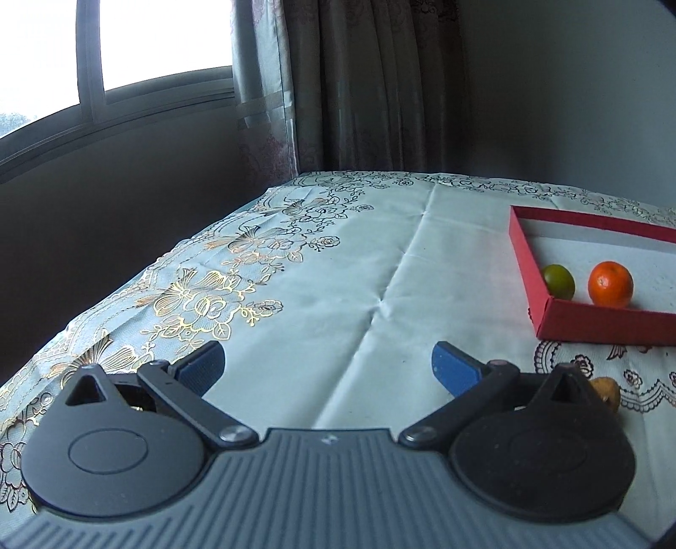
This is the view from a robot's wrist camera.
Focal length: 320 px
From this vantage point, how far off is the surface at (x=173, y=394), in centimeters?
It's about 7.5 centimeters away.
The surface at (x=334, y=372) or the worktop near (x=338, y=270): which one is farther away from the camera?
The worktop near (x=338, y=270) sits farther back.
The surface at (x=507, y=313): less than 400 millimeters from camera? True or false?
True
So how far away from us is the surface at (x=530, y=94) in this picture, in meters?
That's 0.851 meters.
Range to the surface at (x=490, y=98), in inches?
38.7 inches, roughly.
